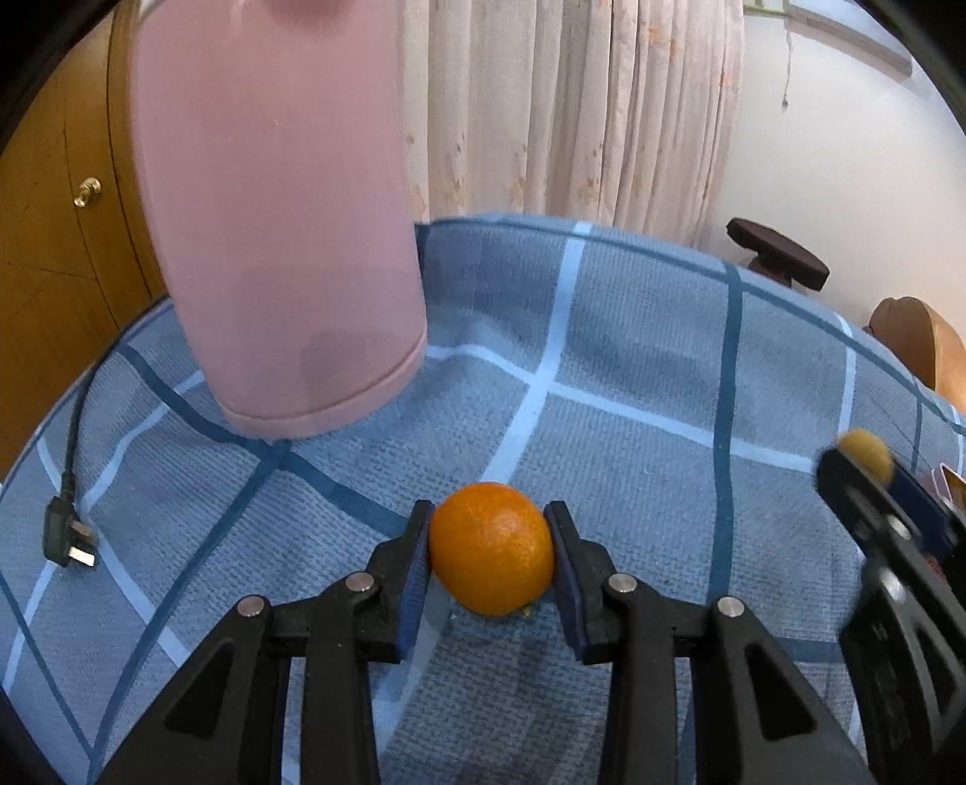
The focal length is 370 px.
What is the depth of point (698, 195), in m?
1.523
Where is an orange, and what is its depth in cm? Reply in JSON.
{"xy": [491, 549], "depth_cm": 9.1}
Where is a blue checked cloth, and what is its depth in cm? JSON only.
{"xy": [645, 383], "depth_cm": 18.9}
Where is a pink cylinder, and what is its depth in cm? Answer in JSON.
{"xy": [279, 358], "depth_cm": 13.6}
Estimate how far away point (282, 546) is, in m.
0.122
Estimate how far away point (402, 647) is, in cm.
6.5
